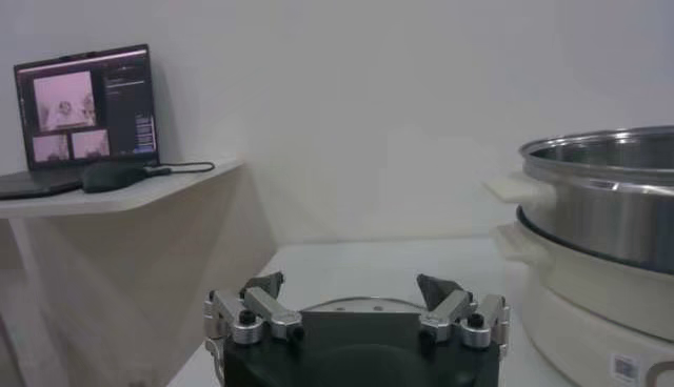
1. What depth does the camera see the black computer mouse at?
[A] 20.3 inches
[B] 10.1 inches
[A]
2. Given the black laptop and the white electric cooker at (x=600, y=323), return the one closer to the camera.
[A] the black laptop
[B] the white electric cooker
[B]
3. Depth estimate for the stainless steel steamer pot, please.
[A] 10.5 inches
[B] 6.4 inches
[A]
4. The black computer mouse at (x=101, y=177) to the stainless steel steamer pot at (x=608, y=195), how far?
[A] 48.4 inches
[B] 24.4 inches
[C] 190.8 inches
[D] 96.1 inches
[B]
